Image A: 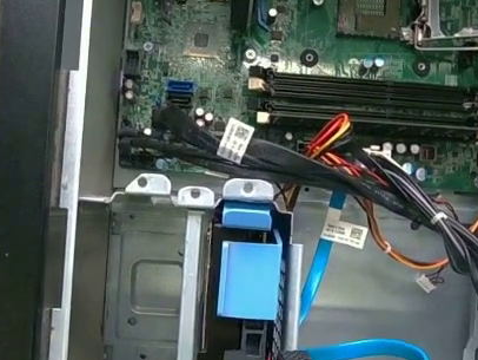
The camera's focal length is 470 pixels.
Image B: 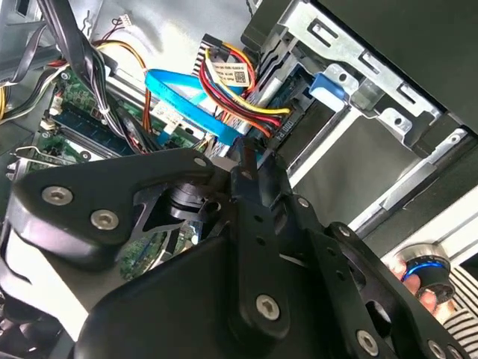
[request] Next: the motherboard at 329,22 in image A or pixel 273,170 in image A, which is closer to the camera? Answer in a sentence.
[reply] Pixel 273,170 in image A is nearer the lens.
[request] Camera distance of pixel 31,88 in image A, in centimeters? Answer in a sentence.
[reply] It's roughly 14.4 cm from the lens.
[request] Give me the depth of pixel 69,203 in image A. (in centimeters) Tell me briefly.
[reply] Maybe 14.9 cm.
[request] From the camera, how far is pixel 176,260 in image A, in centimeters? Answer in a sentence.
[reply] I'd say 31.2 cm.
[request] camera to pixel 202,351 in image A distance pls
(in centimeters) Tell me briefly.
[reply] Maybe 16.5 cm.
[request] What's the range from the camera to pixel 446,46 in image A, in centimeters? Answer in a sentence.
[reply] That's 31.0 cm.
